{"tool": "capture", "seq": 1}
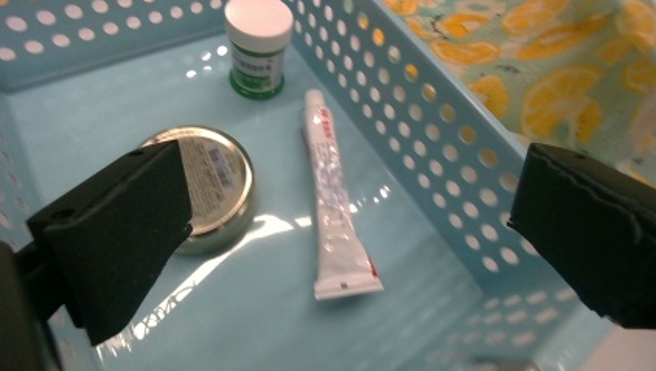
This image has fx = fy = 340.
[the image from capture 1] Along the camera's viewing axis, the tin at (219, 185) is one hundred eighty-two millimetres out.
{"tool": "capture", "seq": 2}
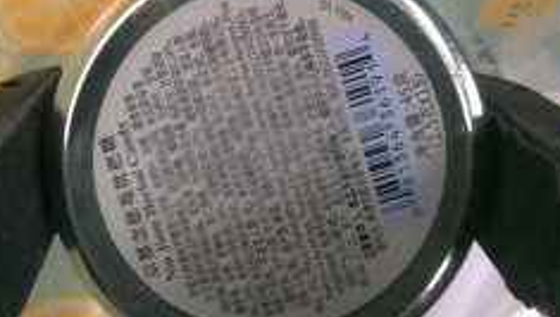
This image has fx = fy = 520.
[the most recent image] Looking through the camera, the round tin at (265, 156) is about seventy-six millimetres away.
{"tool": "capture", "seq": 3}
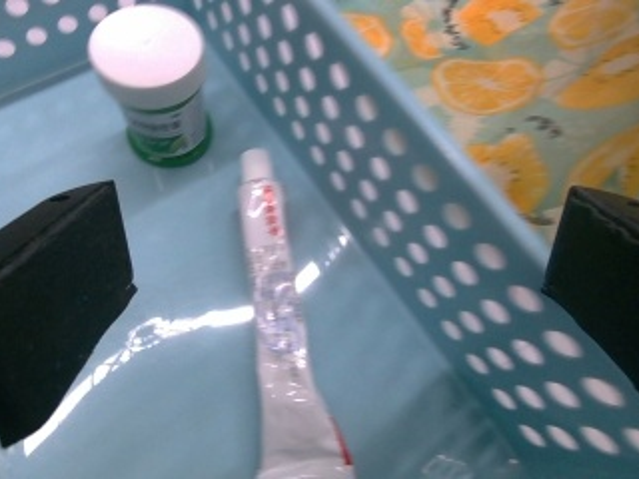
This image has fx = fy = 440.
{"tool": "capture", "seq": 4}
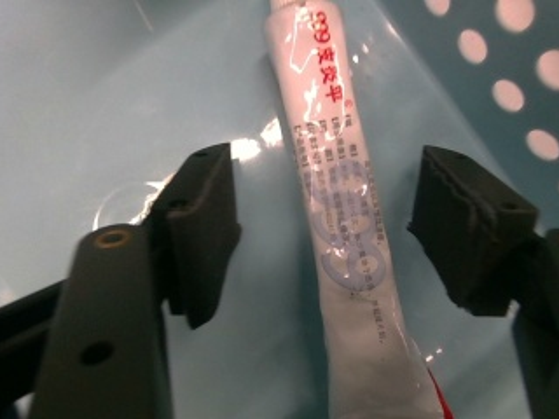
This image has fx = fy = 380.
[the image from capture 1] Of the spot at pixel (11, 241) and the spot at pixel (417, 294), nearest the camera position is the spot at pixel (11, 241).
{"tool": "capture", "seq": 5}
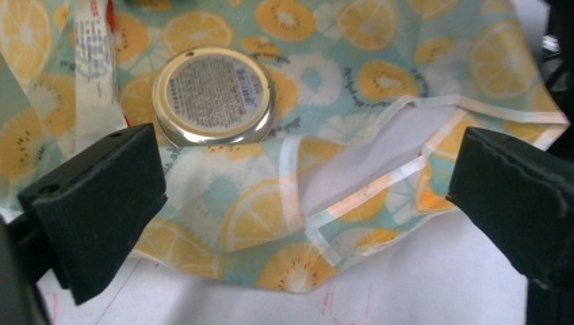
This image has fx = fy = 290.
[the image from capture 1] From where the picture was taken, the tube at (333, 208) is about one hundred eighty-nine millimetres away.
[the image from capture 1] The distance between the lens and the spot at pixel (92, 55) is two hundred twenty-nine millimetres.
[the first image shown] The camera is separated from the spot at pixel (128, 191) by sixty-four millimetres.
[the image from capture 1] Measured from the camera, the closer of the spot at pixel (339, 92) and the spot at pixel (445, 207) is the spot at pixel (445, 207).
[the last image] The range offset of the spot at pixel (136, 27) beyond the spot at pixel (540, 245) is one hundred forty-two millimetres.
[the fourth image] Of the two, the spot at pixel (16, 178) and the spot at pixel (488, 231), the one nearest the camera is the spot at pixel (488, 231).
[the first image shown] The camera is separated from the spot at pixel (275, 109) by two hundred thirty-nine millimetres.
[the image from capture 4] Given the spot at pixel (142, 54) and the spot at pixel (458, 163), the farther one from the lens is the spot at pixel (142, 54).
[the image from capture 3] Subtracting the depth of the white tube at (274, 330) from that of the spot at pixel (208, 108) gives fifty-five millimetres.
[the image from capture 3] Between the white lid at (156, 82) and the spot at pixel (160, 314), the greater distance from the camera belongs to the spot at pixel (160, 314).
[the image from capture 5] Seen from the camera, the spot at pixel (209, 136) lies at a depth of one hundred fifty-six millimetres.
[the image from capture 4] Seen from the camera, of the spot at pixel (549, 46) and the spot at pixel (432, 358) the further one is the spot at pixel (432, 358).
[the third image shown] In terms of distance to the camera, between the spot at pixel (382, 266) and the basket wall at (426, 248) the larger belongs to the spot at pixel (382, 266).
